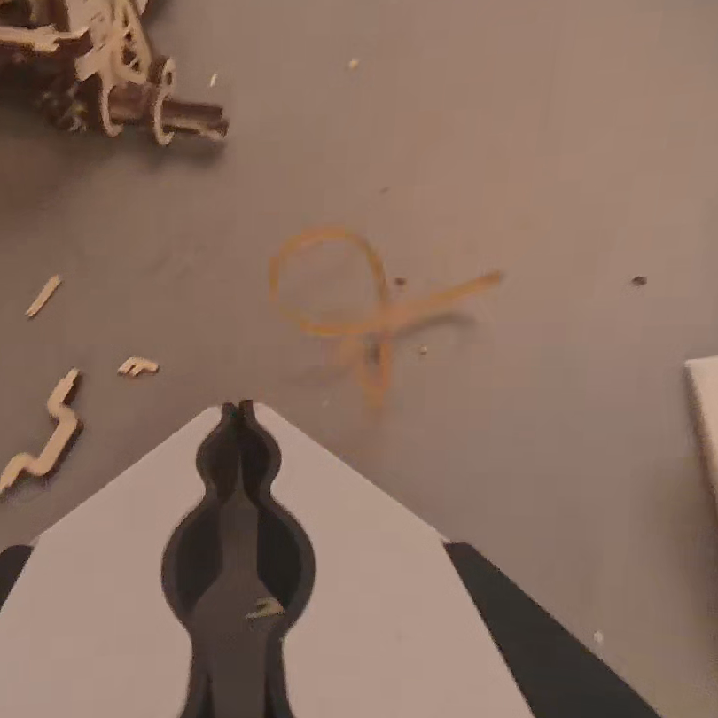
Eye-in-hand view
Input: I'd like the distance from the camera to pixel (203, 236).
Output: 16.8cm.
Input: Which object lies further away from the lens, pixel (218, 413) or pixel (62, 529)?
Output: Pixel (218, 413).
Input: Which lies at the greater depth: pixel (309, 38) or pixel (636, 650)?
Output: Pixel (309, 38).
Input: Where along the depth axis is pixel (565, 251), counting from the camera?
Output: 16.3cm.
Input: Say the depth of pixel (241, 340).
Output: 15.9cm.
